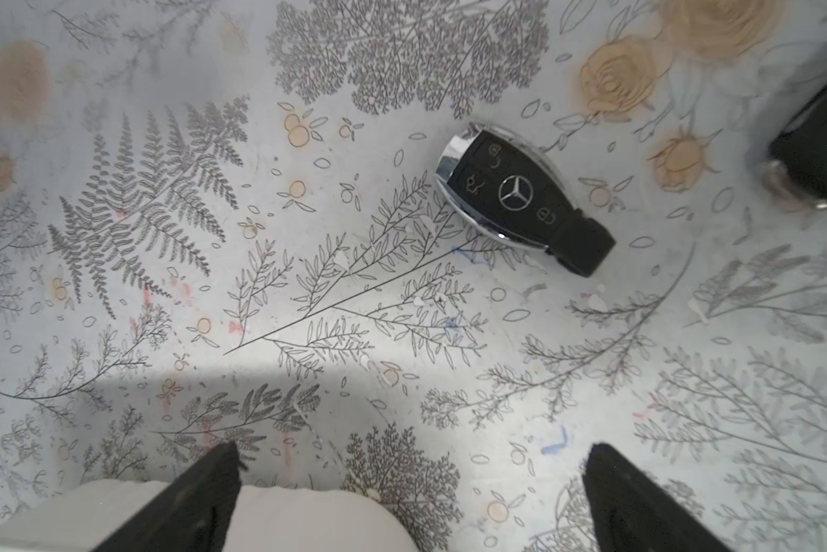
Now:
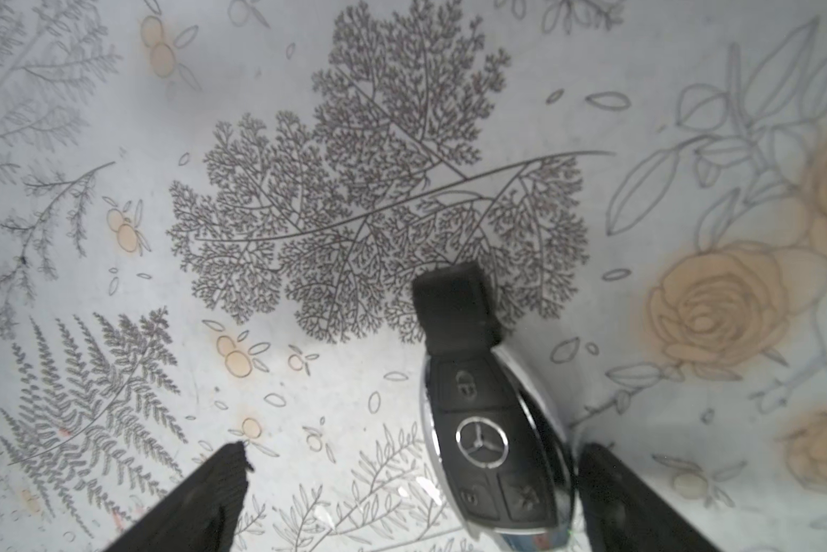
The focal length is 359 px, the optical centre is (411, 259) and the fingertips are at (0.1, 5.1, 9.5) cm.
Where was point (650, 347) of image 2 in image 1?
[580, 103]
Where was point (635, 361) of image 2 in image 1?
[571, 113]
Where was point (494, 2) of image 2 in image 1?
out of view
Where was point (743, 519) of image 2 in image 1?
[630, 217]
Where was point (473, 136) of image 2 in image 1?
out of view
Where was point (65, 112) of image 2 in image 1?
out of view
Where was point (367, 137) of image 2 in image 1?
out of view
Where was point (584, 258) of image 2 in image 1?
[546, 48]
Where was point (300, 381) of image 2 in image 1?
[345, 146]
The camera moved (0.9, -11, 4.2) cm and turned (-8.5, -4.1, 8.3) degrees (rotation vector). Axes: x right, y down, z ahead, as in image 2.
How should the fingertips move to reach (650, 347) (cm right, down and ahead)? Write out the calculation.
In image 1: (580, 103)
Lens distortion: small
Without the rotation = (580, 103) rotated by (8.5, 4.1, -8.3) degrees = (597, -1)
Parallax in y = -1 - 347 = -348 px
Pixels from centre = -1 - 259 = -260 px
Depth = (focal length × move down - pixels from centre × move ahead) / parallax = (359 × (-11) - (-260) × 4.2) / (-348) = (-3949 - (-1092)) / (-348) = -2857 / (-348) = 8.2 cm
Right of the camera = (x - centre x) × depth / focal length = (650 - 411) × 8.2 / 359 = 5.5 cm
Down from the camera = (y - centre y) × depth / focal length = (347 - 259) × 8.2 / 359 = 2.0 cm
Offset = (right, down, depth) - fingertips = (5.5, 2.0, 8.2) - (0.1, 5.1, 9.5) = (5.4, -3.1, -1.3) cm
Between the fingers? no
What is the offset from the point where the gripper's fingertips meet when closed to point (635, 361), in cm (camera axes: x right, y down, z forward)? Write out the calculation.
In image 1: (571, 113)
Lens distortion: small
Without the rotation = (571, 113) rotated by (8.5, 4.1, -8.3) degrees = (588, 13)
Parallax in y = 13 - 361 = -348 px
Pixels from centre = 13 - 259 = -246 px
Depth = (focal length × move down - pixels from centre × move ahead) / parallax = (359 × (-11) - (-246) × 4.2) / (-348) = (-3949 - (-1033.2)) / (-348) = -2915.8 / (-348) = 8.4 cm
Right of the camera ≈ 5.3 cm
Down from the camera ≈ 2.2 cm
Offset = (right, down, depth) - fingertips = (5.3, 2.2, 8.4) - (0.1, 5.1, 9.5) = (5.2, -2.9, -1.1) cm
Between the fingers? no
